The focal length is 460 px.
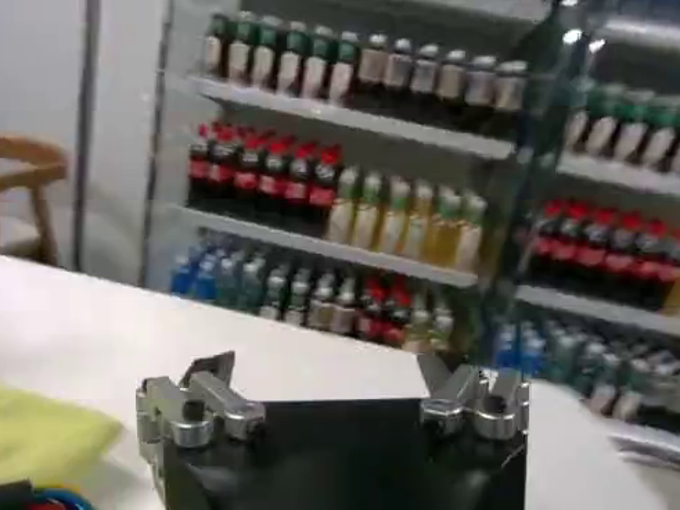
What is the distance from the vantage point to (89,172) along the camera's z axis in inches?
75.57

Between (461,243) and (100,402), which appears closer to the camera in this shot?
(100,402)

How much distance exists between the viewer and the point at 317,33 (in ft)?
4.008

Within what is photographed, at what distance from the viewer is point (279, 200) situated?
131.7 cm

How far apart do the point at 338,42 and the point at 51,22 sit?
1.334m

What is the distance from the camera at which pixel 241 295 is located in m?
1.355

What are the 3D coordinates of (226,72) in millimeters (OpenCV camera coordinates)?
(-315, -502, 1260)

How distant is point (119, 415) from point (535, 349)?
1.216 meters

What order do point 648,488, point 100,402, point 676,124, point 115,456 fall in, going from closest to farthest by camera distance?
1. point 115,456
2. point 100,402
3. point 648,488
4. point 676,124

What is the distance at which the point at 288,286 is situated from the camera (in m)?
1.396

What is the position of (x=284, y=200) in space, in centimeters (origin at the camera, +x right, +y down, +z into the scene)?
(-16.0, -15.5, 131.3)

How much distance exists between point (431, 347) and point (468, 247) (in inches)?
11.99

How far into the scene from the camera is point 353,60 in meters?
1.220

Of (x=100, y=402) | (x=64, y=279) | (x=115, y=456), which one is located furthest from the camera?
(x=64, y=279)

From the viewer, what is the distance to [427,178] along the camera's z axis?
158.7 cm

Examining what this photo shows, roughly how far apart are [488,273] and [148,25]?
1559mm

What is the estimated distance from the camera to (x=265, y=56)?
122.0 cm

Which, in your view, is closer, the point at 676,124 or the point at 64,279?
the point at 64,279

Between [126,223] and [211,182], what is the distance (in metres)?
0.859

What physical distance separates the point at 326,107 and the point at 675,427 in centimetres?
134.1

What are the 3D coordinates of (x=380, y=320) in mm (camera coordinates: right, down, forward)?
(115, 192, 1341)

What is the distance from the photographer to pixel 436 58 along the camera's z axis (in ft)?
3.948

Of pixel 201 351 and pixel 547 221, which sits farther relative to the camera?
pixel 547 221
